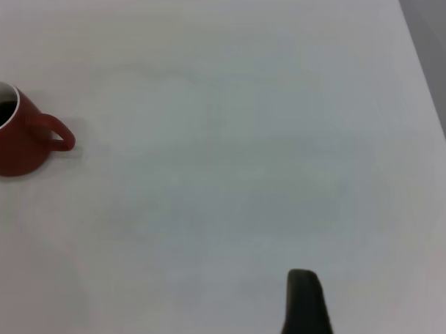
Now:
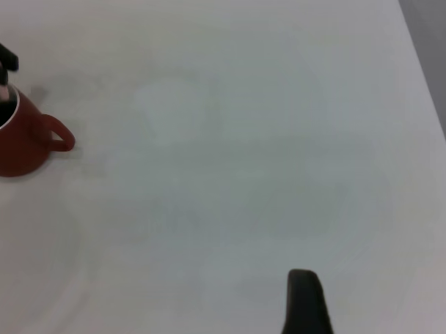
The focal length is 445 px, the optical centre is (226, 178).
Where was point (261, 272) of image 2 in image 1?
[261, 272]
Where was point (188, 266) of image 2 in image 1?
[188, 265]
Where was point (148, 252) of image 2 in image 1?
[148, 251]
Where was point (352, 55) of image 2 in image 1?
[352, 54]
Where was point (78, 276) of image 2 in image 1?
[79, 275]
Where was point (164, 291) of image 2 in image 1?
[164, 291]
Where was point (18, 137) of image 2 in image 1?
[19, 136]
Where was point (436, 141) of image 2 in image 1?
[435, 141]
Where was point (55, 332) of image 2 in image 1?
[55, 331]
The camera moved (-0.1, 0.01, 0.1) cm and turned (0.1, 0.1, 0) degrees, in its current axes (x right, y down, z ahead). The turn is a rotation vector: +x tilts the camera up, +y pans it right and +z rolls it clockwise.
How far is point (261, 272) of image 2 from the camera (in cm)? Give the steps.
Match in image 1: (261, 272)
Lens distortion: small
Corrected for the turn = (261, 272) rotated by (-0.1, -0.1, 0) degrees = (260, 273)
Parallax in x = 260 - 261 = -1 px, too small to triangulate
Estimated depth ≈ 47.9 cm
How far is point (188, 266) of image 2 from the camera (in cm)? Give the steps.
Match in image 1: (188, 265)
Lens distortion: small
Corrected for the turn = (188, 265) rotated by (-0.1, -0.1, 0) degrees = (187, 266)
Parallax in x = 187 - 188 = -1 px, too small to triangulate
Estimated depth ≈ 48.5 cm
